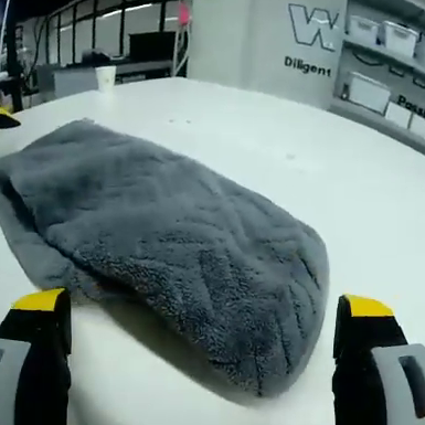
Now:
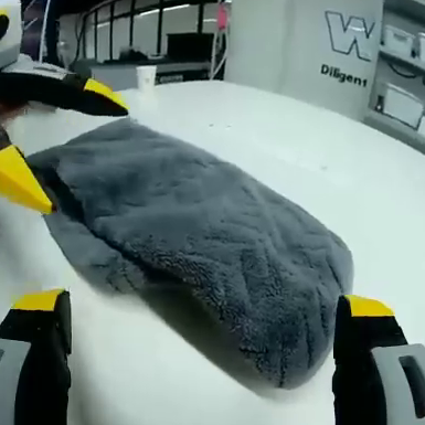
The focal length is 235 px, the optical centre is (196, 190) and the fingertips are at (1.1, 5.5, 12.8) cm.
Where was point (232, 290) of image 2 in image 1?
[190, 297]
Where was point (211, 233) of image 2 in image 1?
[165, 234]
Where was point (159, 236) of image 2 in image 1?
[110, 241]
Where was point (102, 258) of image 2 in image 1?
[55, 269]
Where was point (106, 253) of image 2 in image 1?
[59, 263]
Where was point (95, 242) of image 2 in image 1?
[49, 252]
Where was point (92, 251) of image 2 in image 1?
[46, 261]
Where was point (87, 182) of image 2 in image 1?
[40, 189]
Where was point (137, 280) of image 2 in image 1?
[91, 291]
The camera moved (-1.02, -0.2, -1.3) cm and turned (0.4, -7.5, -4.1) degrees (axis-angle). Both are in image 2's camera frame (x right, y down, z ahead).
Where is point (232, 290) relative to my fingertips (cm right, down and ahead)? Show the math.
Match in image 1: (190, 297)
Lens distortion: too large to triangulate
Estimated depth ≈ 11.6 cm
Right of the camera ≈ 1.9 cm
Down from the camera ≈ 5.4 cm
From the fingertips = (right, down, depth) - fingertips = (1.9, 5.4, 11.6) - (1.1, 5.5, 12.8) = (0.8, -0.1, -1.2) cm
If I closed now, would that point be between the fingertips? yes
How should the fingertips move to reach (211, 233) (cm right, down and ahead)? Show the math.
Match in image 1: (165, 234)
Lens distortion: small
With the camera's turn undone = (165, 234) rotated by (-0.4, 7.5, 4.1) degrees = (193, 234)
Shift in x = 193 - 211 = -18 px
Pixels from centre = 193 - 196 = -3 px
Depth = (focal length * move right - pixels from centre * move ahead) / shift = (235 * (-1.02) - (-3) * (-1.3)) / (-18) = (-239.7 - 3.9) / (-18) = -243.6 / (-18) = 13.5 cm
Right of the camera = (x - centre x) * depth / focal length = (211 - 196) * 13.5 / 235 = 0.9 cm
Down from the camera = (y - centre y) * depth / focal length = (233 - 190) * 13.5 / 235 = 2.5 cm
From the fingertips = (right, down, depth) - fingertips = (0.9, 2.5, 13.5) - (1.1, 5.5, 12.8) = (-0.2, -3.0, 0.7) cm
If I closed now, would that point be between the fingertips? no
